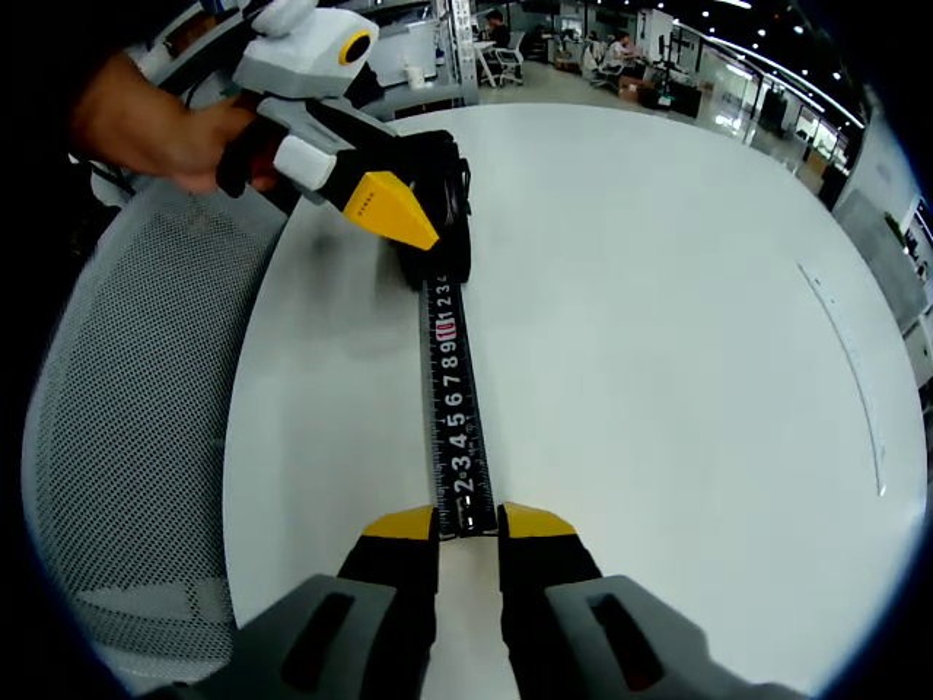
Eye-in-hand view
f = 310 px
1. Depth to the numbered blade at x=454, y=416, please. Tell me briefly.
Roughly 13.3 centimeters.
2. Depth to the case at x=438, y=197, please. Tell me briefly.
Roughly 14.9 centimeters.
3. narrower than 3.6 centimeters, the numbered blade at x=454, y=416?
Yes
